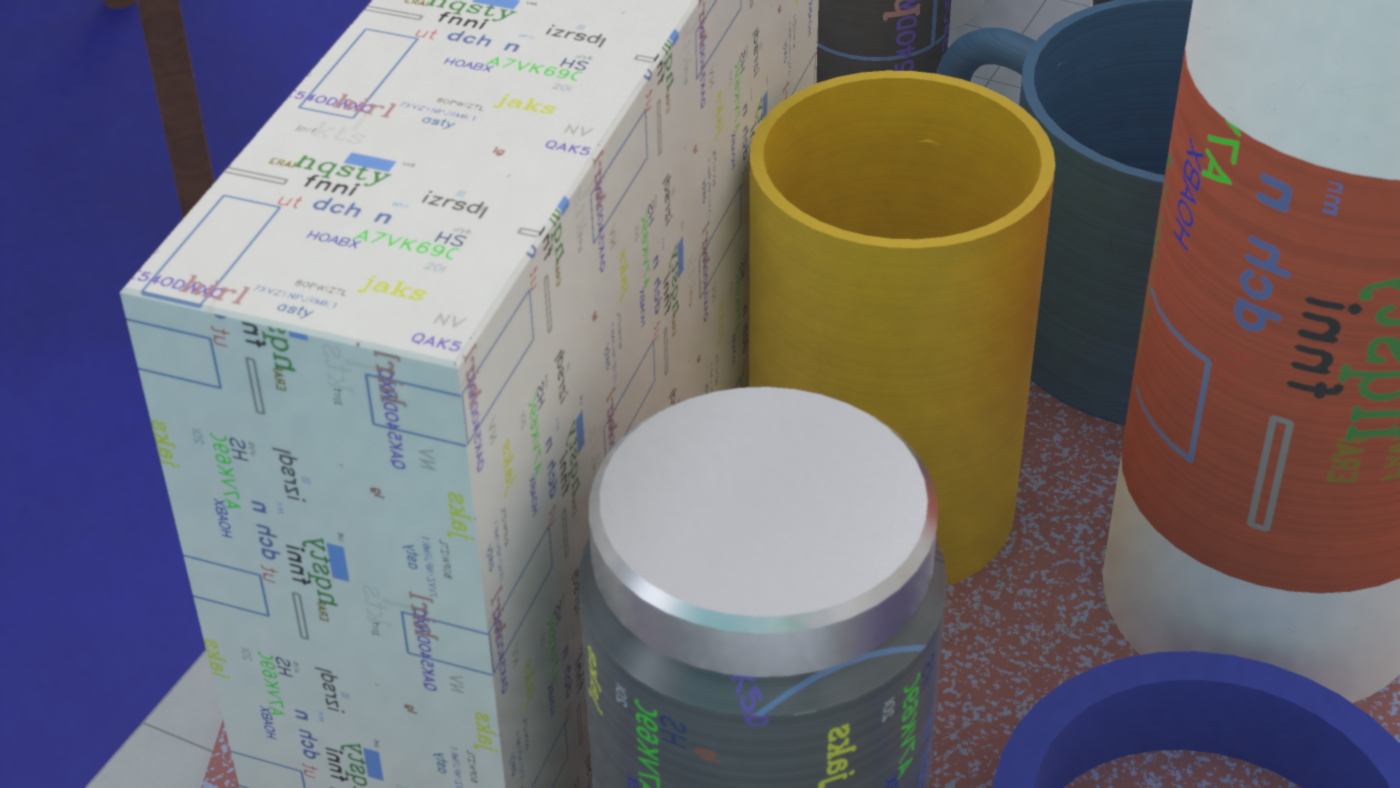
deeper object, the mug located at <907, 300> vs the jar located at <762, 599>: The mug
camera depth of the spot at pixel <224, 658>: 0.424 m
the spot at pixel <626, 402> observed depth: 0.442 m
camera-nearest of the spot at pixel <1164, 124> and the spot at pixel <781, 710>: The spot at pixel <781, 710>
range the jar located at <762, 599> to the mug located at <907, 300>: 0.119 m
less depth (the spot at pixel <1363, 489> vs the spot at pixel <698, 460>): The spot at pixel <698, 460>
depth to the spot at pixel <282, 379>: 0.365 m
